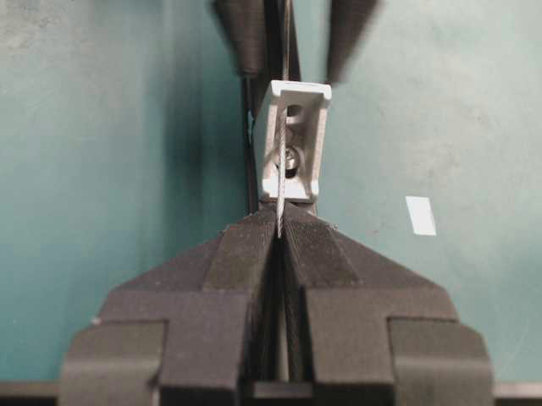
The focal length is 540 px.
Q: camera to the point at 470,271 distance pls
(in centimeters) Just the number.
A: 10.4
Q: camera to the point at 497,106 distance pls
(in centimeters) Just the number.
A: 26.7
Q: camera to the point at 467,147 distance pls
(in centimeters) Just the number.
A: 25.0
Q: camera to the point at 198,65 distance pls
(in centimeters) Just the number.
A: 23.6
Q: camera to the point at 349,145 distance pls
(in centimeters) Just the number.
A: 23.6
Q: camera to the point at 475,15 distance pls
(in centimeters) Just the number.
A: 29.6
